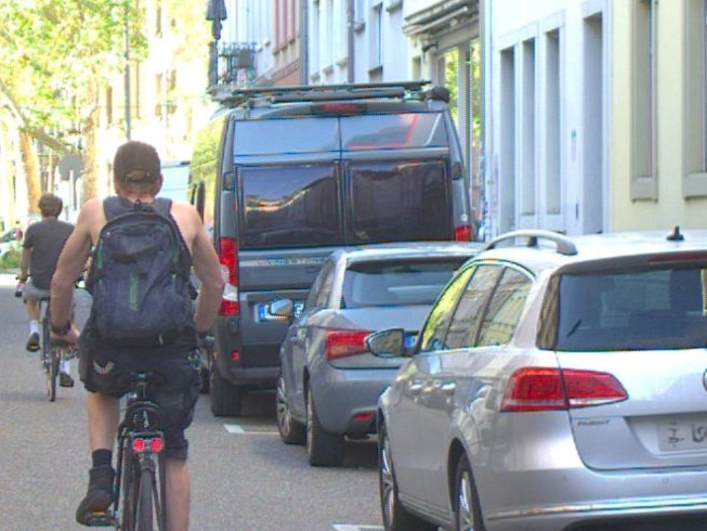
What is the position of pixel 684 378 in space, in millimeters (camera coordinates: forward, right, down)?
(14501, 1282, 437)

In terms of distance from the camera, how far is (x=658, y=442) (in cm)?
1450

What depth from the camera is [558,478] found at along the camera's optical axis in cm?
1457

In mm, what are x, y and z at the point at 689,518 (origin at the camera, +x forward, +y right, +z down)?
(14352, 1287, 964)

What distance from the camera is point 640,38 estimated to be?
35.0 meters

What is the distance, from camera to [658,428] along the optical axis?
47.5ft

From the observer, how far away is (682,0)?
33.7 metres

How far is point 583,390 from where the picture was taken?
14216 millimetres

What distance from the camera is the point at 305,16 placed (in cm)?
7833

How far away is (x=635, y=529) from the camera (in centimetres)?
1469

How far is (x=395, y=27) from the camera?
59517 millimetres

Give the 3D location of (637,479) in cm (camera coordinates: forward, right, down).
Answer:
(1442, 109, 82)
